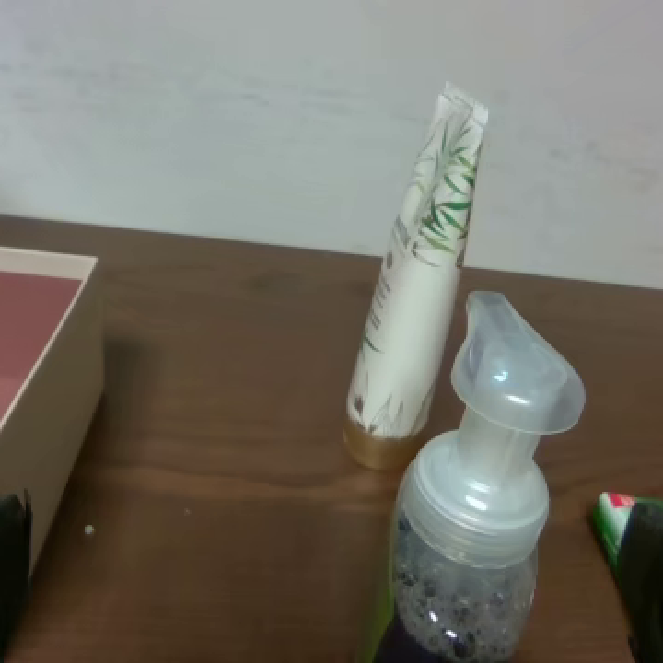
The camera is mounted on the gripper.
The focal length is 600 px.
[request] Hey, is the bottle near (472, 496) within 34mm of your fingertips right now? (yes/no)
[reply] no
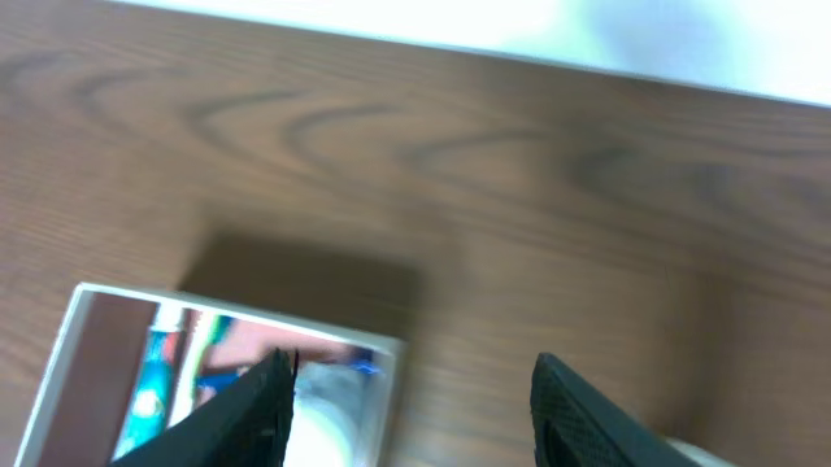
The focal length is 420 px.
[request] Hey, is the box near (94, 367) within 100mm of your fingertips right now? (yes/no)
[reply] no
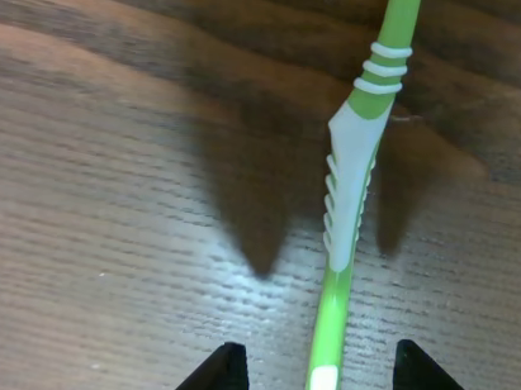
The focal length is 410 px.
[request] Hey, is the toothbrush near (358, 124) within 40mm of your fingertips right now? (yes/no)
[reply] no
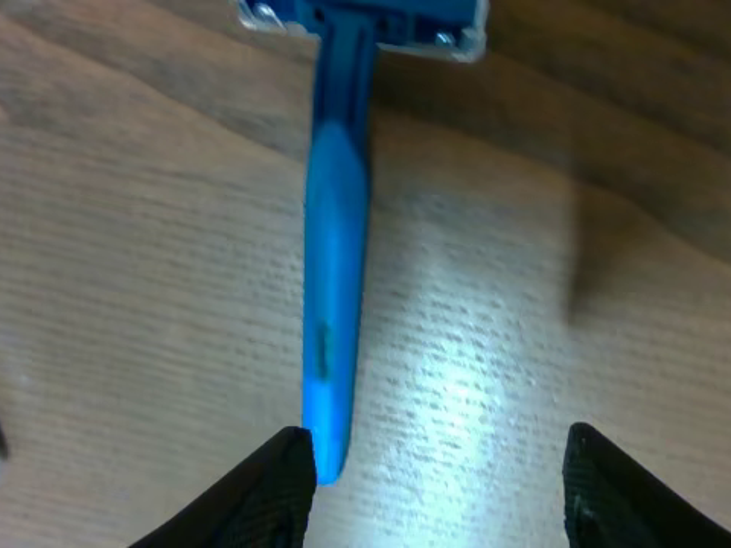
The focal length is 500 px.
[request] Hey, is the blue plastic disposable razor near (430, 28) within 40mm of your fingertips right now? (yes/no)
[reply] no
